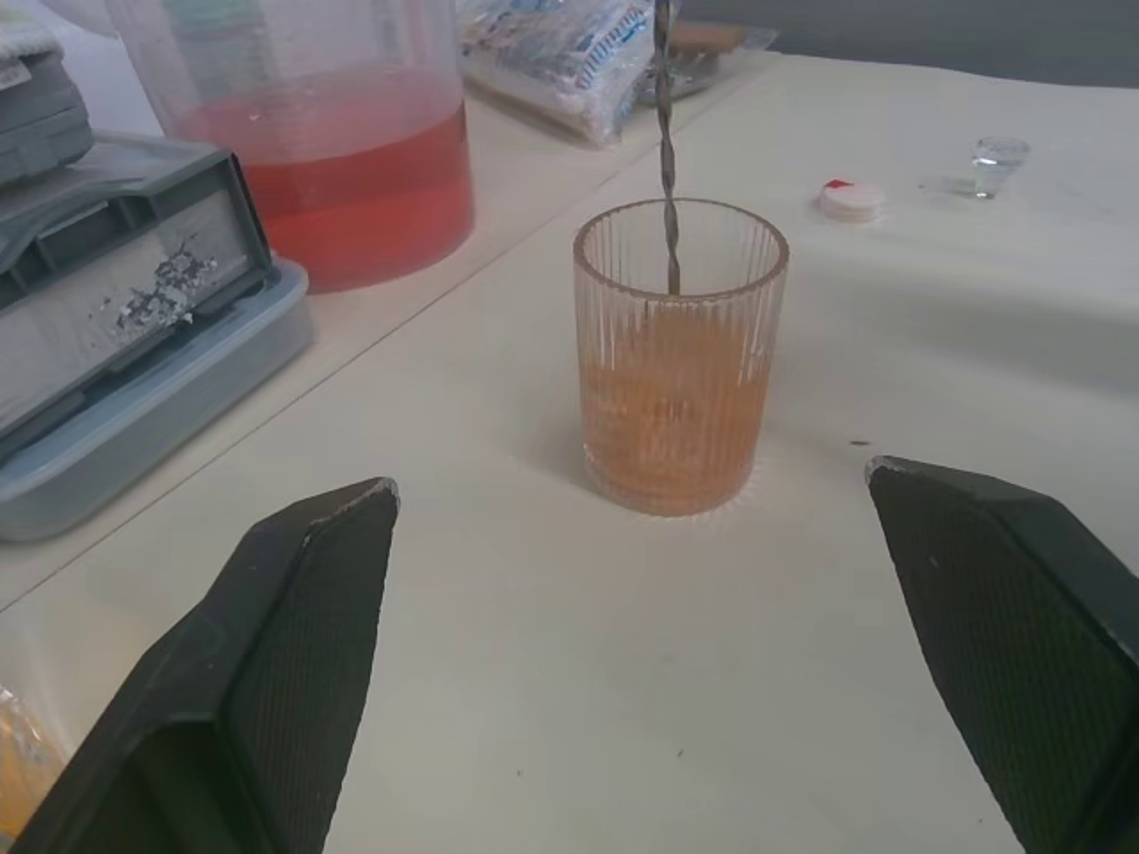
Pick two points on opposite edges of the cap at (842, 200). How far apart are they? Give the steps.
Real size: about 3.8 cm
Edges: (817, 198), (883, 205)
Size in pixels = sqrt((883 - 817)^2 + (205 - 198)^2) = 66 px
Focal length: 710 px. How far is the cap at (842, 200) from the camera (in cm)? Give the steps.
Depth = focal length * real size / size in pixels = 710 * 3.8 / 66 = 40.9 cm
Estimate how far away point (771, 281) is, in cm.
20.6
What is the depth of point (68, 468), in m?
0.26
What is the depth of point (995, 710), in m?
0.07
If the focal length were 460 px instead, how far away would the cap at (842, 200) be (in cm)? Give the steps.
Depth = focal length * real size / size in pixels = 460 * 3.8 / 66 = 26.5 cm
